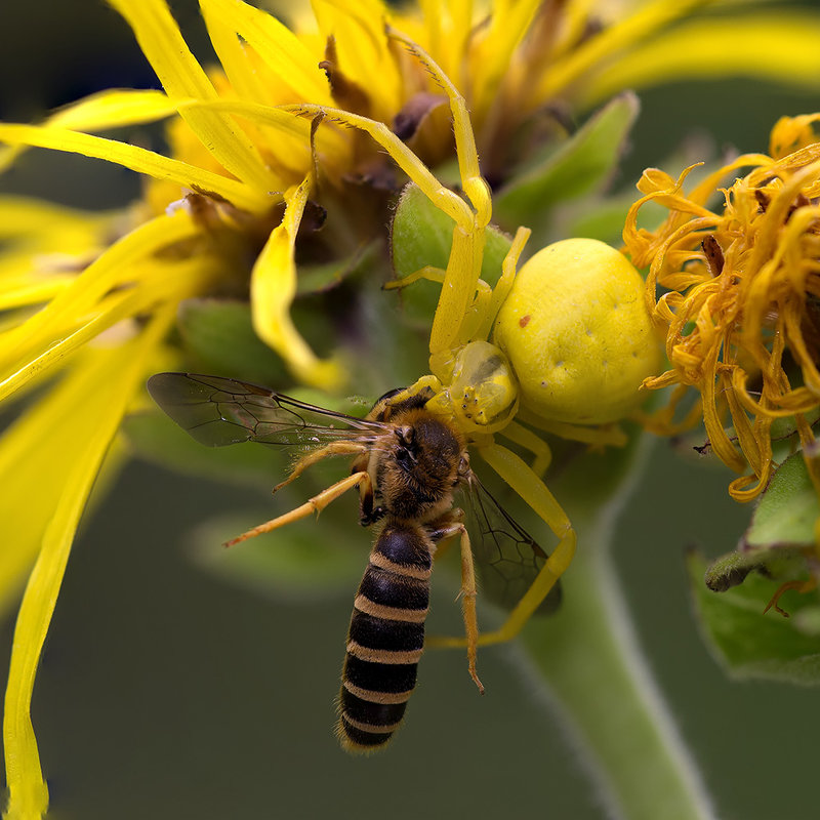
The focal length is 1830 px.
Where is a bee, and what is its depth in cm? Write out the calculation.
Position in the image: (397, 511)
Opposite edges: (215, 376), (483, 690)
Apparent size = √((483 - 215)² + (690 - 376)²) = 413 px
True size ≈ 1.4 cm
Depth = focal length × true size / apparent size = 1830 × 1.4 / 413 = 6.2 cm
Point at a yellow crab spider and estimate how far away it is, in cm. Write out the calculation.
Position in the image: (469, 326)
Opposite edges: (408, 39), (551, 587)
Apparent size = √((551 - 408)² + (587 - 39)²) = 566 px
True size ≈ 1.9 cm
Depth = focal length × true size / apparent size = 1830 × 1.9 / 566 = 6.1 cm
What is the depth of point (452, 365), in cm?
6.2
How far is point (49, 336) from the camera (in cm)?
6.1
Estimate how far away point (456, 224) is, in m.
0.060
